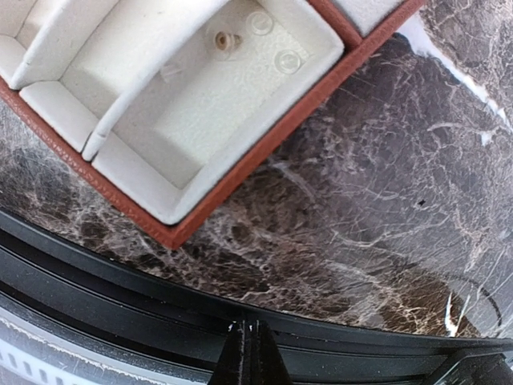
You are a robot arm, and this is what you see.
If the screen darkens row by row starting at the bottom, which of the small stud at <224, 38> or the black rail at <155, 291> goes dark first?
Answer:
The black rail.
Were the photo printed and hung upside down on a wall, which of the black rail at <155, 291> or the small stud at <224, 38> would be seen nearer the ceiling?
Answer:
The black rail.
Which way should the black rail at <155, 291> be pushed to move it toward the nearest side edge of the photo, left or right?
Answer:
Left.
